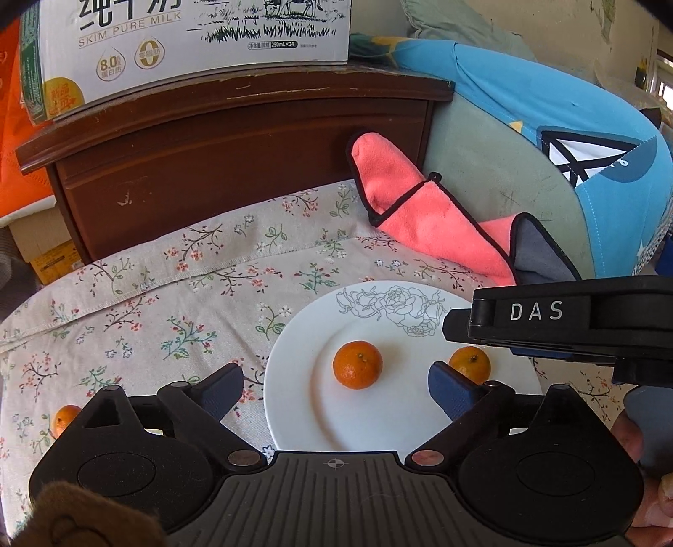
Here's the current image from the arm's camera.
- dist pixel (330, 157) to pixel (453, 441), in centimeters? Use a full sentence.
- In the real scene, pixel (330, 157) and pixel (453, 441) are separated by 34.2 cm, point to point.
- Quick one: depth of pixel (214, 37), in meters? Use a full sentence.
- Pixel (214, 37) appears at a camera distance of 0.225 m.
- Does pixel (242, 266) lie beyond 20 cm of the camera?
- Yes.
